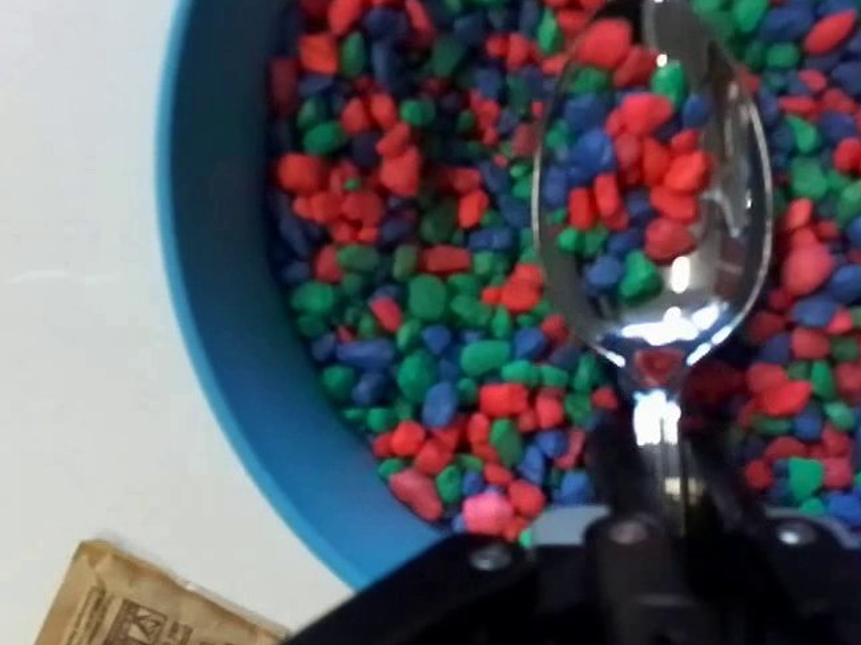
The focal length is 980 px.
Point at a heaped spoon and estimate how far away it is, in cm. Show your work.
Pixel: (655, 318)
Edge pixels: (539, 258), (769, 258)
Size in the image = 769 - 539 = 230 px
Physical size: about 3.9 cm
Distance from the camera = focal length * physical size / size in the image = 980 * 3.9 / 230 = 16.6 cm
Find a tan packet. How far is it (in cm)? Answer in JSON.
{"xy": [145, 641], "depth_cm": 21.9}
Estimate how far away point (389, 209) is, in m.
0.180
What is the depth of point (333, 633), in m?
0.105
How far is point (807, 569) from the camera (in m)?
0.119
